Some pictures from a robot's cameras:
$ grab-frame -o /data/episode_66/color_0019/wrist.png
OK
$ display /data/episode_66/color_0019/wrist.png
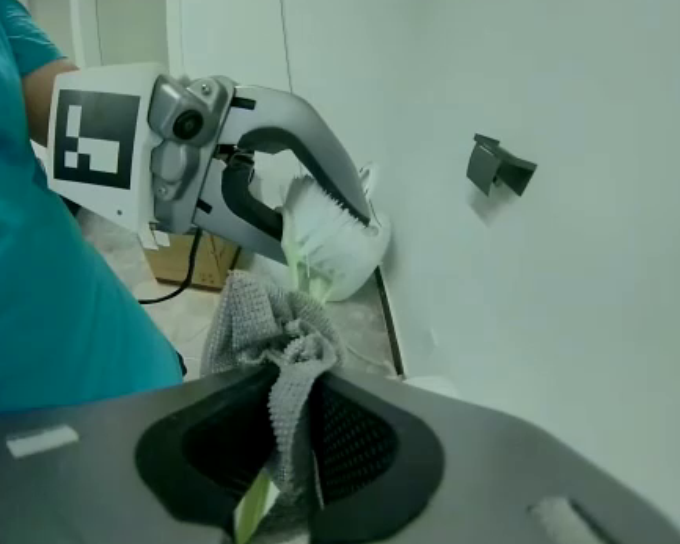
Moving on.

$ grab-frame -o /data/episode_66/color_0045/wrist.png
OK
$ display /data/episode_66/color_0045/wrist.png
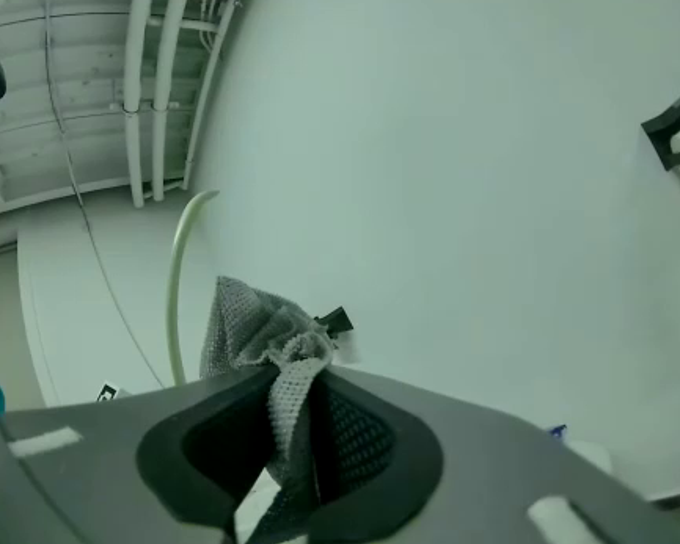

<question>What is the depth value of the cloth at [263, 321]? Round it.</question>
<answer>~10 cm</answer>
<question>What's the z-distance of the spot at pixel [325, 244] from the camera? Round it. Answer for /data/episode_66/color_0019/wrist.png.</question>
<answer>~13 cm</answer>
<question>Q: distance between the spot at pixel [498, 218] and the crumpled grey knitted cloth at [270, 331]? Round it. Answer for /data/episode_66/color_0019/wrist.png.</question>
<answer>~77 cm</answer>
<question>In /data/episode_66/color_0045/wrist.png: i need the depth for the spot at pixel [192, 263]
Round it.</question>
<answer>~164 cm</answer>
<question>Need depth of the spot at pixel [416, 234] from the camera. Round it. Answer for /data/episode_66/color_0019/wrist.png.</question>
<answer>~112 cm</answer>
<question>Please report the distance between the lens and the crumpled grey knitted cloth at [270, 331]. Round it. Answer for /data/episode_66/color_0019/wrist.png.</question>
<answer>~11 cm</answer>
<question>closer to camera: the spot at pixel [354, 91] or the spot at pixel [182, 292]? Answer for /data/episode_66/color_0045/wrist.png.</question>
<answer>the spot at pixel [354, 91]</answer>
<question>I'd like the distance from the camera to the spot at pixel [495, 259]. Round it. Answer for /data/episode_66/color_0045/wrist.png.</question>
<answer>~52 cm</answer>
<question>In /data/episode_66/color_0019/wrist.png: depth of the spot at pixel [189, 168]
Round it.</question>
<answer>~11 cm</answer>
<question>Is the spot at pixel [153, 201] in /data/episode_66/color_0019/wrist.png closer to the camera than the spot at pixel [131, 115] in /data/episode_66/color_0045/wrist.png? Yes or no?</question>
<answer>yes</answer>
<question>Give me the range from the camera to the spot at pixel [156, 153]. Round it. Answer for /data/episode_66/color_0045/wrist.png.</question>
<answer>~121 cm</answer>
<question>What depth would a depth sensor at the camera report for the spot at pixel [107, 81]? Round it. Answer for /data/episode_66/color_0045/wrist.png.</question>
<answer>~78 cm</answer>
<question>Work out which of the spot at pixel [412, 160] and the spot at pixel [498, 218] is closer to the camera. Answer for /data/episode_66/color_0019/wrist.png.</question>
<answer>the spot at pixel [498, 218]</answer>
